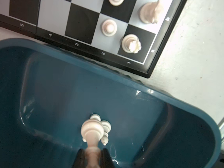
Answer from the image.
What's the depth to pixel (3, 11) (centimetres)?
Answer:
12.7 centimetres
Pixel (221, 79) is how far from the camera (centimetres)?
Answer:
19.3 centimetres
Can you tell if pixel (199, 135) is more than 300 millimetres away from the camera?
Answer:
No
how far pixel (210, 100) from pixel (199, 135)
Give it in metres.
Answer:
0.070 metres
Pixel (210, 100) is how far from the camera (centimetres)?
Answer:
20.3 centimetres
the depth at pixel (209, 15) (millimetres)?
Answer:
165 millimetres
